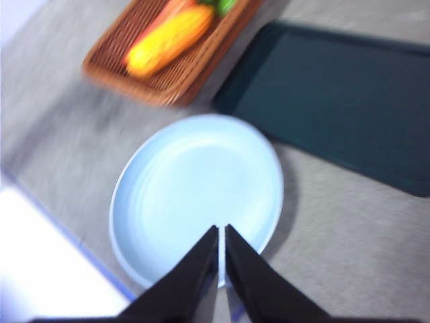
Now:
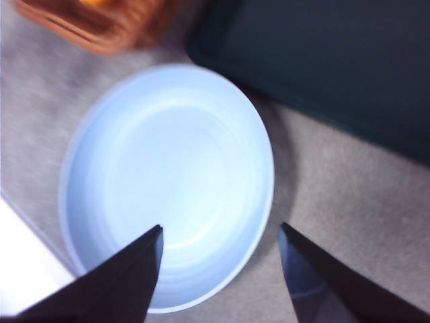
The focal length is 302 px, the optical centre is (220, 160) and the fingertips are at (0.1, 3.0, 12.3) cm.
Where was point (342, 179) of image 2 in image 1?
[330, 195]
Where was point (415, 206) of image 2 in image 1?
[384, 213]
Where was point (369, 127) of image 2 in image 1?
[348, 159]
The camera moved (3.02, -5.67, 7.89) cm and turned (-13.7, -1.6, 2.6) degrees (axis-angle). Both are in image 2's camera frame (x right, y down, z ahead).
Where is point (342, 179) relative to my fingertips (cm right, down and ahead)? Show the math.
Same point in image 1: (330, 195)
Lens distortion: small
Corrected for the turn = (330, 195) rotated by (13.7, 1.6, -2.6) degrees = (340, 117)
Disparity in y = 117 - 179 = -62 px
Pixels from centre = 117 - 160 = -43 px
Depth = (focal length * move down - pixels from centre * move ahead) / disparity = (302 * (-5.67) - (-43) * 7.89) / (-62) = (-1712.34 - (-339.27)) / (-62) = -1373.07 / (-62) = 22.1 cm
Right of the camera = (x - centre x) * depth / focal length = (342 - 220) * 22.1 / 302 = 8.9 cm
Down from the camera = (y - centre y) * depth / focal length = (179 - 160) * 22.1 / 302 = 1.4 cm
Offset = (right, down, depth) - fingertips = (8.9, 1.4, 22.1) - (0.1, 3.0, 12.3) = (8.8, -1.6, 9.8) cm
Between the fingers? no
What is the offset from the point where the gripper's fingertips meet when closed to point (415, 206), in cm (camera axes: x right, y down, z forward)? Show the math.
Same point in image 1: (384, 213)
Lens distortion: small
Corrected for the turn = (384, 213) rotated by (13.7, 1.6, -2.6) degrees = (394, 133)
Disparity in y = 133 - 206 = -73 px
Pixels from centre = 133 - 160 = -27 px
Depth = (focal length * move down - pixels from centre * move ahead) / disparity = (302 * (-5.67) - (-27) * 7.89) / (-73) = (-1712.34 - (-213.03)) / (-73) = -1499.31 / (-73) = 20.5 cm
Right of the camera = (x - centre x) * depth / focal length = (415 - 220) * 20.5 / 302 = 13.2 cm
Down from the camera = (y - centre y) * depth / focal length = (206 - 160) * 20.5 / 302 = 3.1 cm
Offset = (right, down, depth) - fingertips = (13.2, 3.1, 20.5) - (0.1, 3.0, 12.3) = (13.1, 0.1, 8.2) cm
Between the fingers? no
